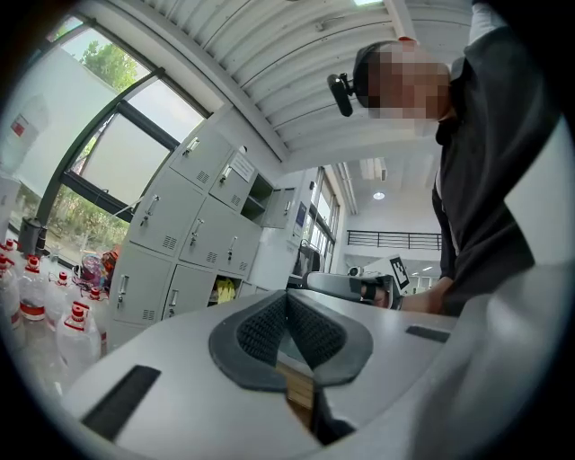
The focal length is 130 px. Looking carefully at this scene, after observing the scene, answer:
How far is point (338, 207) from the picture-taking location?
21.560 ft

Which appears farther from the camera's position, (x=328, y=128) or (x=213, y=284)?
(x=328, y=128)

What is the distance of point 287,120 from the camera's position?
1.639m

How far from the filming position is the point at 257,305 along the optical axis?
8.3 cm

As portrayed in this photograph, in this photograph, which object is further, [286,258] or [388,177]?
[388,177]

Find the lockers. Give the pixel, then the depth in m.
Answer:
(179, 234), 0.675 m

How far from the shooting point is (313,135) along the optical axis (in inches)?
70.30

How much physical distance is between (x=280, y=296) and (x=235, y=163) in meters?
1.108

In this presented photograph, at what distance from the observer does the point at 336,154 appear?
1712mm

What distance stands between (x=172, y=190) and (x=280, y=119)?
5.815ft

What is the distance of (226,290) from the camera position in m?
1.026

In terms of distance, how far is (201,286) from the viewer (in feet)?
2.557

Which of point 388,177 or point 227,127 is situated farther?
point 388,177

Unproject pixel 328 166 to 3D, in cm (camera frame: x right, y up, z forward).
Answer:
(154.0, 223.2, 463.3)

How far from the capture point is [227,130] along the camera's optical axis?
4.468ft

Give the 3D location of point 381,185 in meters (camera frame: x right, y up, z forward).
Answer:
(4.197, 1.843, 5.149)

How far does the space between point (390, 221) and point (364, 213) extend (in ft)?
4.600

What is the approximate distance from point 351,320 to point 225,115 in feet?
6.673
